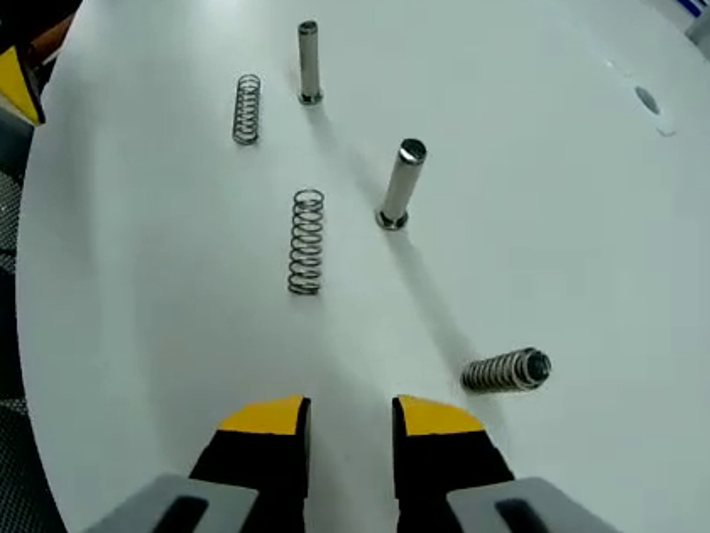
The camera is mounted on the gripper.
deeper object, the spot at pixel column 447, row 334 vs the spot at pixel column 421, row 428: the spot at pixel column 447, row 334
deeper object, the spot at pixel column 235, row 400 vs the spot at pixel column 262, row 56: the spot at pixel column 262, row 56
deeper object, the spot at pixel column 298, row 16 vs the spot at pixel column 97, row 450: the spot at pixel column 298, row 16
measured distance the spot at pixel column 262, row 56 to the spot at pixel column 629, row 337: 322 mm
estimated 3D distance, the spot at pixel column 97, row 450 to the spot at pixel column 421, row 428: 167 mm
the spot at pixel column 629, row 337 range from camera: 171 mm
